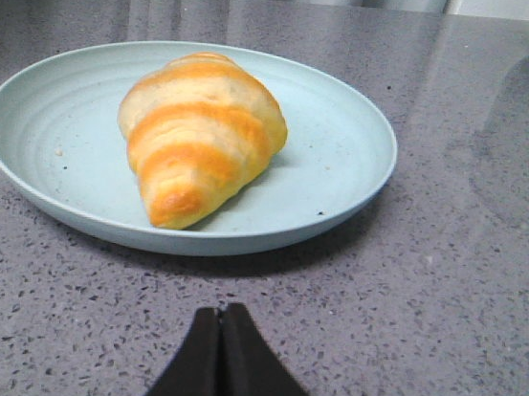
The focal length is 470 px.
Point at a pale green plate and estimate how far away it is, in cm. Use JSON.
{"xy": [338, 176], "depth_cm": 24.7}
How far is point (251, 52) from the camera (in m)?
0.314
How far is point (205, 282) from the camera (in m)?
0.184
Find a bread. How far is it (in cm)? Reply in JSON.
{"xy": [201, 133], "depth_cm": 20.2}
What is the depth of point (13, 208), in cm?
20.8
